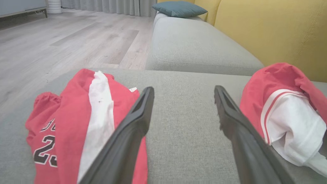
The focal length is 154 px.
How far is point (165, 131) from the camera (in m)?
0.253
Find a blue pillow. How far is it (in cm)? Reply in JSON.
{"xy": [178, 8], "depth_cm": 160.0}
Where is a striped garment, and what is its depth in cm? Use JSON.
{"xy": [73, 115], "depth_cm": 19.6}
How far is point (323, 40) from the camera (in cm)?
58.5
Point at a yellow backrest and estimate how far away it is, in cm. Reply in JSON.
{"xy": [289, 27], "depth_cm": 65.2}
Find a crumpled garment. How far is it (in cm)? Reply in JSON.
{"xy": [289, 115], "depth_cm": 22.4}
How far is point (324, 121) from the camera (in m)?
0.233
